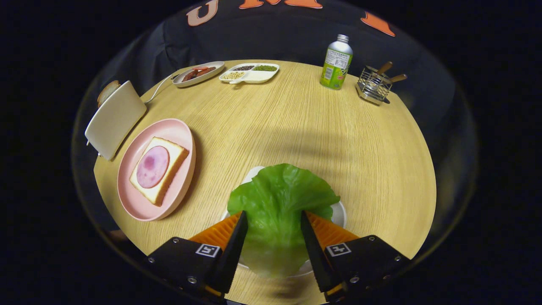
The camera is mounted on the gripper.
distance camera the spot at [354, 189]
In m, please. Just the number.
0.175
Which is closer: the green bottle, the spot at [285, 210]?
spot at [285, 210]
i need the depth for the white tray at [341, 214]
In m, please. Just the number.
0.143
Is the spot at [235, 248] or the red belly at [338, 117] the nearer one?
Not in this picture
